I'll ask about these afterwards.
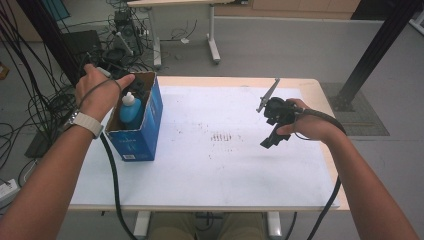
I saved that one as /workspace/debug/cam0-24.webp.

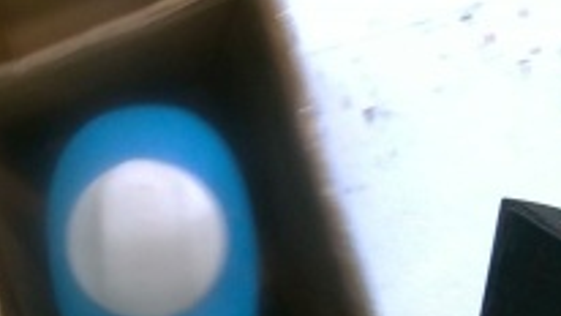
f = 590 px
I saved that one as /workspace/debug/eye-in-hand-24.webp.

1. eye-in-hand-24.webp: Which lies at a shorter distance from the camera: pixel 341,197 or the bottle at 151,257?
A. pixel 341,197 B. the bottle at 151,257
B
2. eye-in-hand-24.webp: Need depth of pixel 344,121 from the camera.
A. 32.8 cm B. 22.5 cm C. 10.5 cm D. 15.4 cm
A
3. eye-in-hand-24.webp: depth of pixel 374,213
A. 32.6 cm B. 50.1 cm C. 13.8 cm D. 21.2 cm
A
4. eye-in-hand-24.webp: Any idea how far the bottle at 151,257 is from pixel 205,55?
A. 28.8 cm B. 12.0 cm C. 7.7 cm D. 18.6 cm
B
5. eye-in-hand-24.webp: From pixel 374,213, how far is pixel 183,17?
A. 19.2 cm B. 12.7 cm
A
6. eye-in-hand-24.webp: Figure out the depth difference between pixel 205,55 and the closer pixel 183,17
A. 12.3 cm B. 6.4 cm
B
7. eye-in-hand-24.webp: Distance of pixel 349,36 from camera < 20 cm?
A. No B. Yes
A
